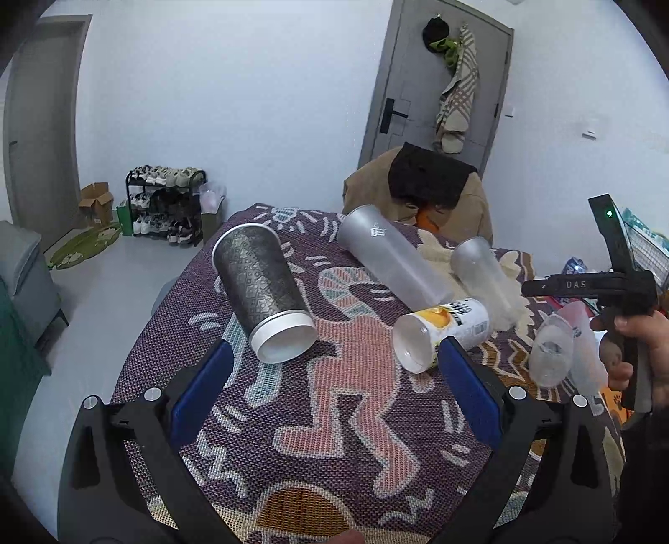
patterned cloth (x, y)	(293,460)
point (447,170) distance from viewpoint (m)	0.840
